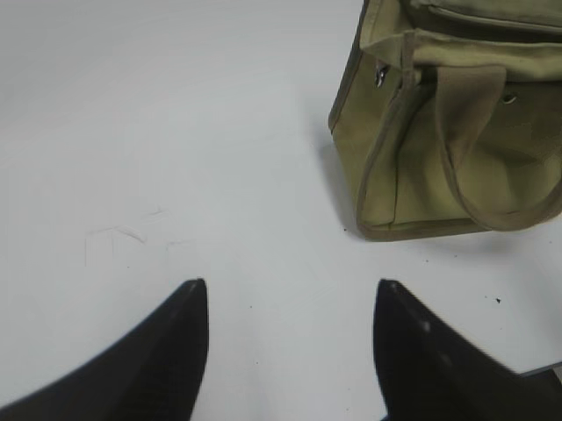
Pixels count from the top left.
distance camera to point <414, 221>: 377 mm
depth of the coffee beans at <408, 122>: Not in frame
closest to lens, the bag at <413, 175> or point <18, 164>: The bag at <413, 175>
